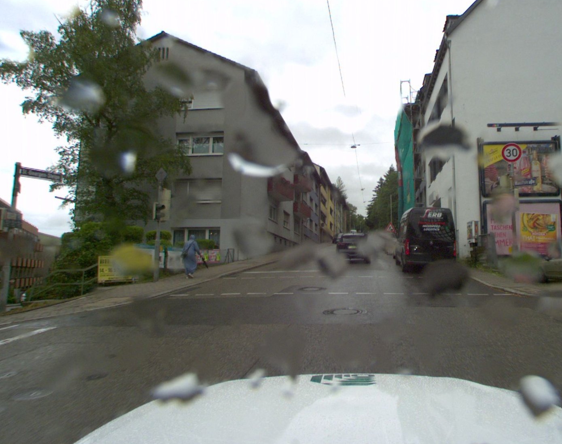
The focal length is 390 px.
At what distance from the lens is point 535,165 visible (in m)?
18.2

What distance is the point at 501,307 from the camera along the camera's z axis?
280 inches

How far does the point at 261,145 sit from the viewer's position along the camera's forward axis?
27.3 m

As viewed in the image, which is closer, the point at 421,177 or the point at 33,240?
the point at 421,177

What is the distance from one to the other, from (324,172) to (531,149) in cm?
4310

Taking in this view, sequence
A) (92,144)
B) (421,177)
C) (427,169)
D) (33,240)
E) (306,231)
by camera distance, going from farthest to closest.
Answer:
(33,240) > (306,231) > (421,177) > (427,169) > (92,144)

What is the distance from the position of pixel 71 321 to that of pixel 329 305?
16.0ft

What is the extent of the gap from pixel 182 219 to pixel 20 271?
2129 inches

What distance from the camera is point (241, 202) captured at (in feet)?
75.7

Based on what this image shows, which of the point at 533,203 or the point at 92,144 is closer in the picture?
the point at 533,203

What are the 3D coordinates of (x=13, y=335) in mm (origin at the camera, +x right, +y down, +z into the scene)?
(-4377, 1876, 7248)

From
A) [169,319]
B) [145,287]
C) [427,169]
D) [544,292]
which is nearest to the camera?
[169,319]

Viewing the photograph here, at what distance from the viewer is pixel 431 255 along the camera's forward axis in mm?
14213

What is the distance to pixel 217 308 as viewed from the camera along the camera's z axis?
8.24 meters

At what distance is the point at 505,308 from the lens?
7070 millimetres

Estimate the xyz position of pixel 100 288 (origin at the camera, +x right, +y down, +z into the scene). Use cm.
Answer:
(-556, 206, 1330)

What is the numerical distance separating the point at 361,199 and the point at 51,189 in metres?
19.2

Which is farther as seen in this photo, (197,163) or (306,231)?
(306,231)

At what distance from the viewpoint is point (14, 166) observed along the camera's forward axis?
11.5 meters

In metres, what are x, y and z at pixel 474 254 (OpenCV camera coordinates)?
(8.27, 1.37, 15.75)

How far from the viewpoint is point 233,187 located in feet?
75.9

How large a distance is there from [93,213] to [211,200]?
5923 mm

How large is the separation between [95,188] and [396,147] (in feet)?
96.6
